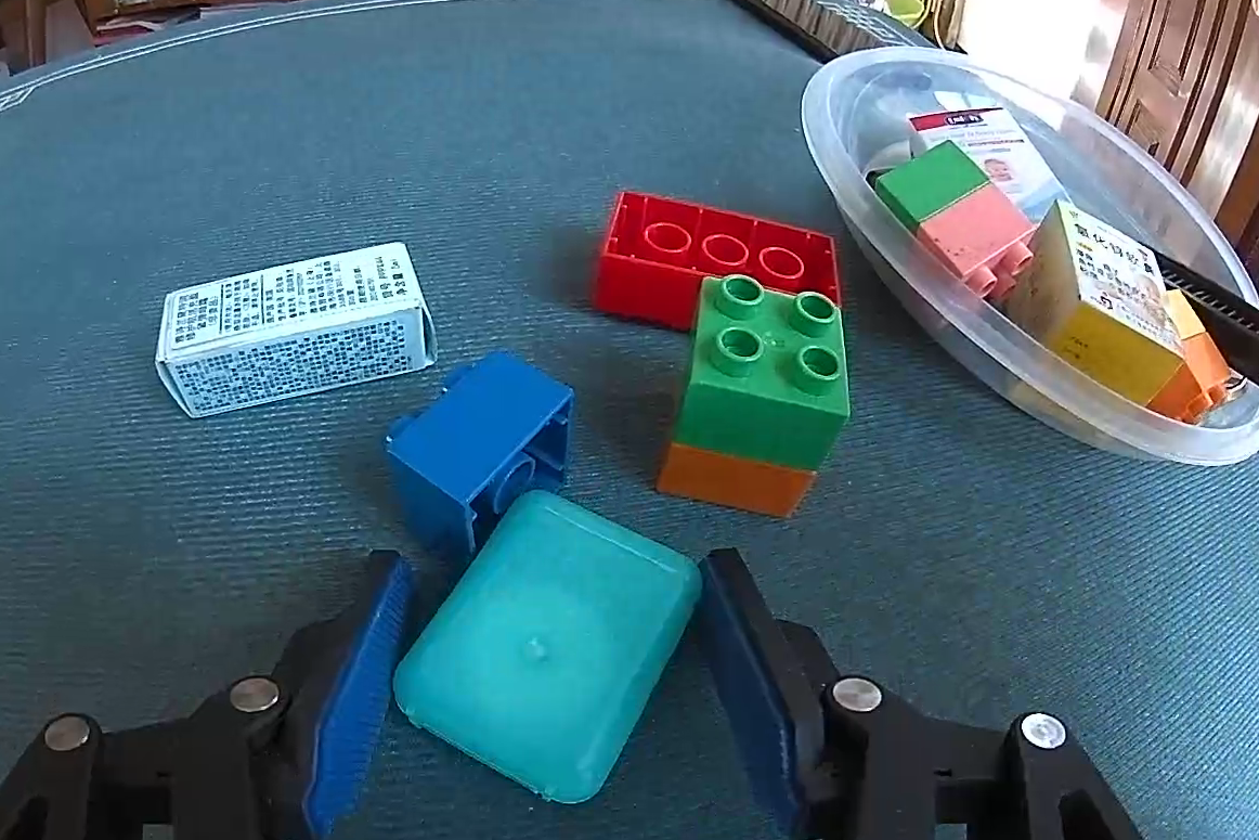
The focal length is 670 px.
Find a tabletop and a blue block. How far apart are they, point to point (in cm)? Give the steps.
Tabletop: at (18, 496), depth ≈ 13.2 cm
Blue block: at (481, 444), depth ≈ 11.2 cm
Difference across the image ≈ 12.8 cm
Depth difference = 13.2 - 11.2 = 2.0 cm
Total distance = √(difference across the image² + depth difference²) = √(12.8² + 2.0²) = 13.0 cm
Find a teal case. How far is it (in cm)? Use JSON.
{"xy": [549, 643], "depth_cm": 10.4}
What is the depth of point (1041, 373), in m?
0.132
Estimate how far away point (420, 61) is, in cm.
30.7
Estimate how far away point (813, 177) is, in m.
0.241
